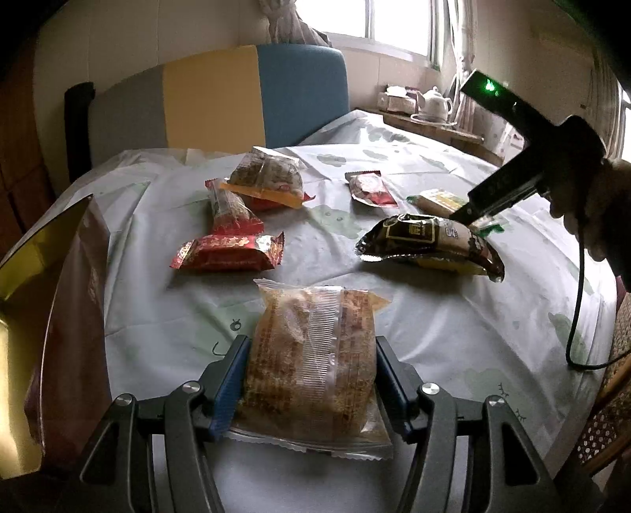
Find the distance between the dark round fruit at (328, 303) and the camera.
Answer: I can't tell, because I don't see any dark round fruit.
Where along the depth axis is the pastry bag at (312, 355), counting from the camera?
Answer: 4.0in
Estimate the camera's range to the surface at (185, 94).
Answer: 24.5in
